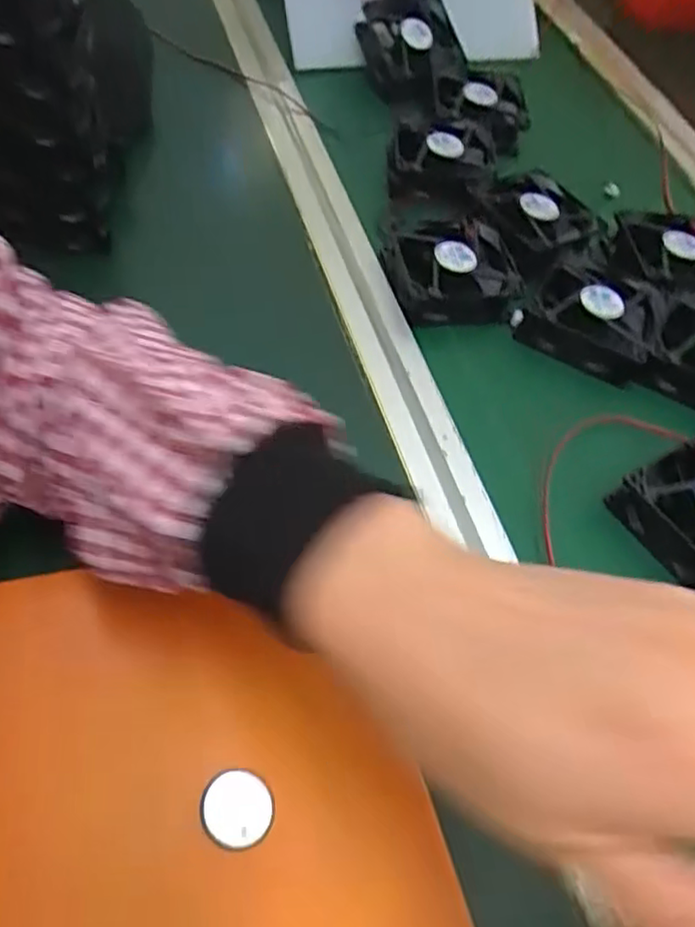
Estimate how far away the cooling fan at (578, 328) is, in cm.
43.8
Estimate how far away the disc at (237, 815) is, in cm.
26.0
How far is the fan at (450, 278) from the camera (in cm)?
45.1
